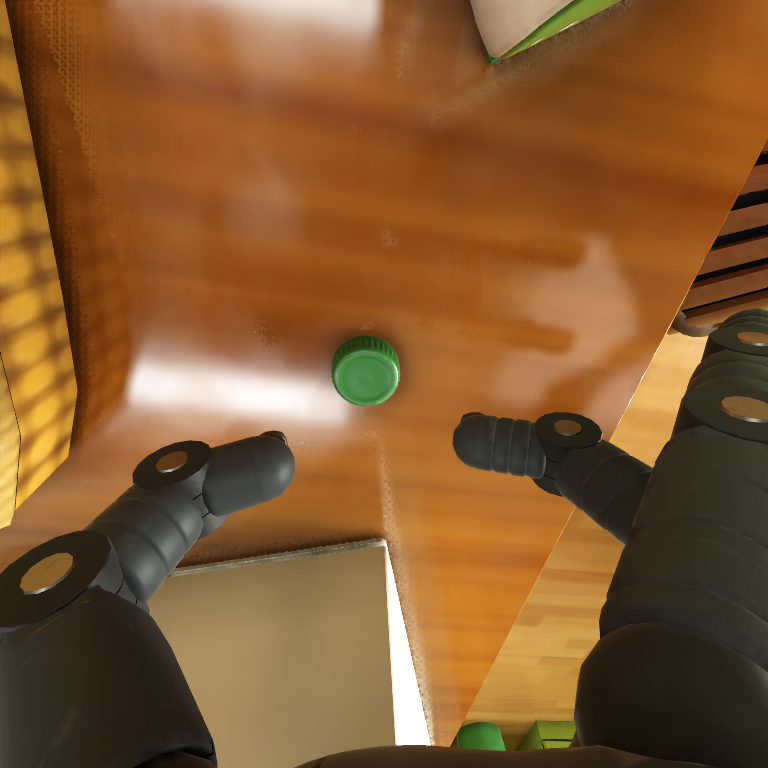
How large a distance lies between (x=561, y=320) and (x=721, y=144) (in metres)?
0.07

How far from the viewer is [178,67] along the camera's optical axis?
0.390 feet

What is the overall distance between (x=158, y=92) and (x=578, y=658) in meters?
2.12

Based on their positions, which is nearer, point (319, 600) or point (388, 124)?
point (388, 124)

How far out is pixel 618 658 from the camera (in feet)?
0.13

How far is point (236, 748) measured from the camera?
0.14 metres

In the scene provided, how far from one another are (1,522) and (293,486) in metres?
0.10

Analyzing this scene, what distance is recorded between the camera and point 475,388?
0.17m

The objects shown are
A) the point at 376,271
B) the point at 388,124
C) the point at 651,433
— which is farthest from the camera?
the point at 651,433

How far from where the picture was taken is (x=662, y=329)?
0.543ft

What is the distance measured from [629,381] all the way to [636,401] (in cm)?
106.8

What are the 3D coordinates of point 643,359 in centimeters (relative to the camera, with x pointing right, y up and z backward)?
(10.8, 1.0, -17.2)

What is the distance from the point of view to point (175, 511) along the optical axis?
3.82 inches

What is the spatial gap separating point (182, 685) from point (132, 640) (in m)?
0.01

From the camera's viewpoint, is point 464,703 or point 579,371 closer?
point 579,371

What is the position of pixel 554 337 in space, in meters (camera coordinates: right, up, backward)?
(0.068, 0.019, -0.165)

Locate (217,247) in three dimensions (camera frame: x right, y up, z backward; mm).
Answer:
(-57, 47, -143)

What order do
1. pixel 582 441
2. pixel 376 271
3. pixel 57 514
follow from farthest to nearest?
1. pixel 57 514
2. pixel 376 271
3. pixel 582 441

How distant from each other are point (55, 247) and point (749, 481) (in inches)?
7.48

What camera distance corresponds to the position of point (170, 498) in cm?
9.8

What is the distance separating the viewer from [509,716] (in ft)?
6.12

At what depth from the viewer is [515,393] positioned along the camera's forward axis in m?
0.18
